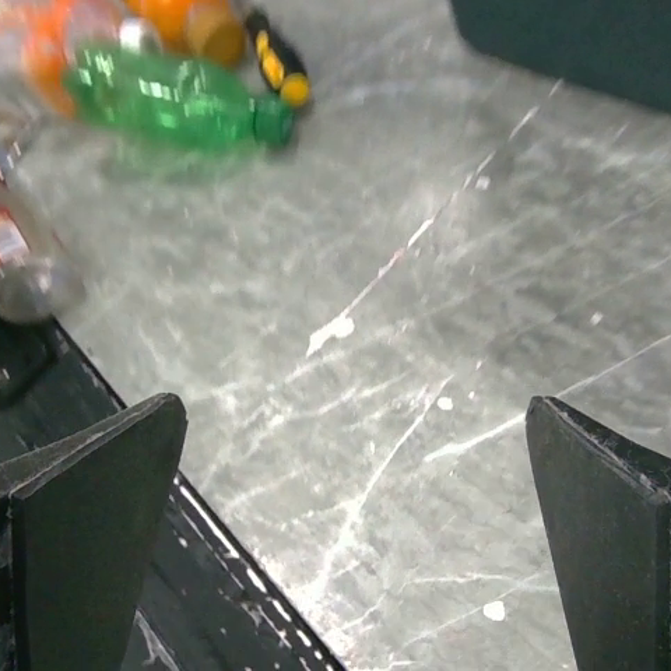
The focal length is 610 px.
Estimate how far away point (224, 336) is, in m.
0.387
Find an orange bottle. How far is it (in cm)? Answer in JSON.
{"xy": [200, 28], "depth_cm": 44.0}
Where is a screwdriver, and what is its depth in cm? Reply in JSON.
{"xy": [278, 62], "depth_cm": 42.2}
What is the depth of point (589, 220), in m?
0.352
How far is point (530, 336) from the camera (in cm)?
33.7
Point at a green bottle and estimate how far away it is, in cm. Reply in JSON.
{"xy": [160, 97], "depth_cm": 41.9}
